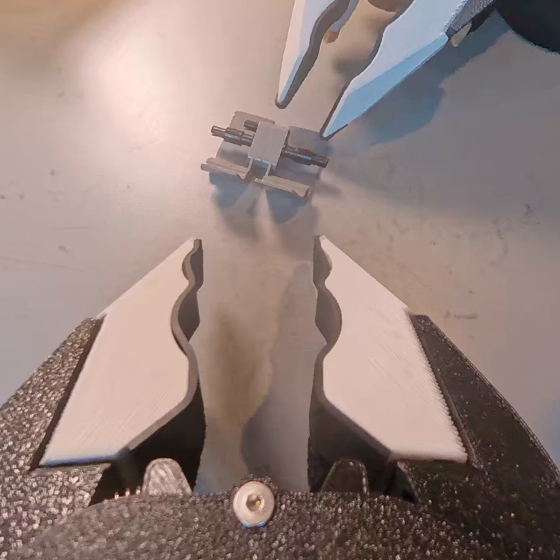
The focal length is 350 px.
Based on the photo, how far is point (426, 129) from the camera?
20.3cm

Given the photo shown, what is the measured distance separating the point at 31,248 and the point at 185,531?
0.172 m

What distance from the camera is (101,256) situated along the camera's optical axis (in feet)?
0.557

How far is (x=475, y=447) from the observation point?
6.6 cm

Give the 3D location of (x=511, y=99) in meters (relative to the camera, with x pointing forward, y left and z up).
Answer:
(0.212, -0.133, 0.105)

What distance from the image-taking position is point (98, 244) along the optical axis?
0.172m

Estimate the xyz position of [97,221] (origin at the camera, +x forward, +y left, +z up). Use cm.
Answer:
(17.6, 9.3, 3.0)

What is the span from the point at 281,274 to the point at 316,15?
118mm

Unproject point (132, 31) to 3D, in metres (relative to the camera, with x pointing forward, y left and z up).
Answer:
(0.224, 0.096, 0.161)

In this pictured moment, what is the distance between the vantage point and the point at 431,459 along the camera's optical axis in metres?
0.064

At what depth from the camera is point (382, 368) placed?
81 millimetres

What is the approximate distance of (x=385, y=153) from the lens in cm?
19.6

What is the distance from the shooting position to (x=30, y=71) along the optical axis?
0.210m

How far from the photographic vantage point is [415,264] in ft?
0.570

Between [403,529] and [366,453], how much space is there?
0.68 inches
